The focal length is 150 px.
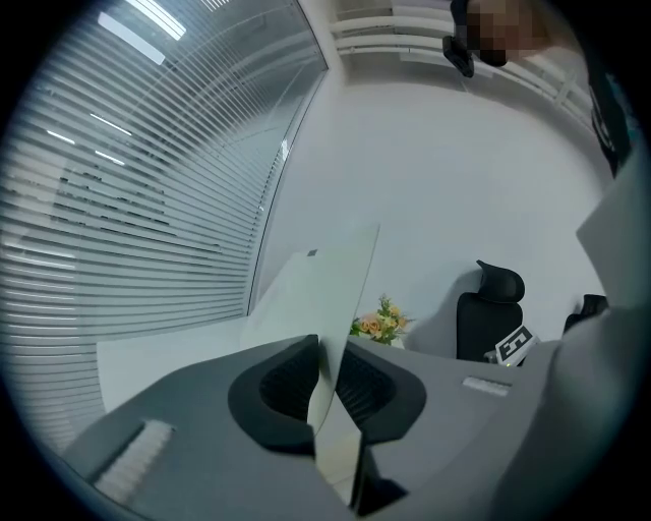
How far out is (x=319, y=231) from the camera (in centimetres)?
80.3

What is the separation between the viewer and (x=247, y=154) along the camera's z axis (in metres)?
0.454

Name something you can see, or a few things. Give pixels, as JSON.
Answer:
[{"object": "lid", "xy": [329, 274]}]

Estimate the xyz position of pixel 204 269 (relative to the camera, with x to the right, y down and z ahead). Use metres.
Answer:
(-0.370, 0.029, 0.400)

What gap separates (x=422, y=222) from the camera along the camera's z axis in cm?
65.0

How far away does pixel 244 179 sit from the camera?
1.567ft

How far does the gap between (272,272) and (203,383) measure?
629 mm

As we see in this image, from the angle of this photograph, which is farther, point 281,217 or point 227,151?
point 281,217

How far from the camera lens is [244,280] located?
1.852ft

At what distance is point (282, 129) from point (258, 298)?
765 millimetres

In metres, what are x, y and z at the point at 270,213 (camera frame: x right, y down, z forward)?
(-0.226, -0.191, 0.591)

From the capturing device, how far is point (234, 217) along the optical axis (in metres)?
0.476

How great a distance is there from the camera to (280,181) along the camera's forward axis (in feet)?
1.975

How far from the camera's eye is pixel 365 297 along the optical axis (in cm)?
69.6

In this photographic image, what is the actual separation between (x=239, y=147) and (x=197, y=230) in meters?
0.313

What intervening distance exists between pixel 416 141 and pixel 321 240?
81.7cm

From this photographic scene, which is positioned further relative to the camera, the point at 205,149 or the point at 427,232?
the point at 427,232

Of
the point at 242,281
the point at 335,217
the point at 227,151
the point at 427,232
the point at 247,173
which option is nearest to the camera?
the point at 227,151
